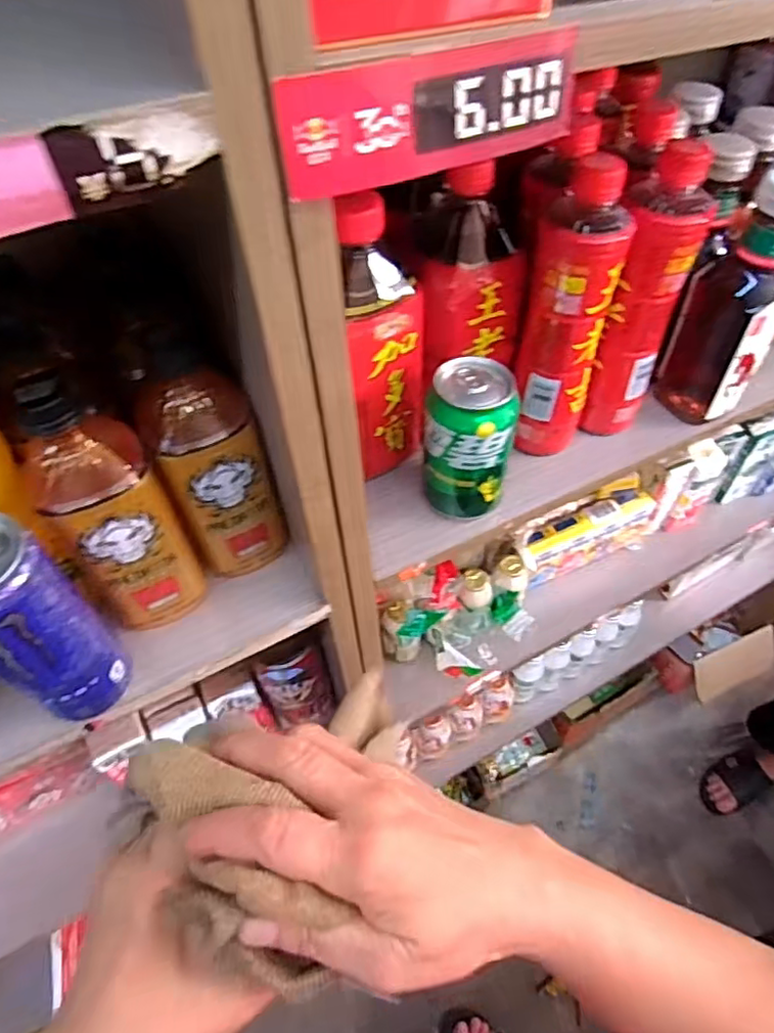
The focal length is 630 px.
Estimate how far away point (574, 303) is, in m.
0.440
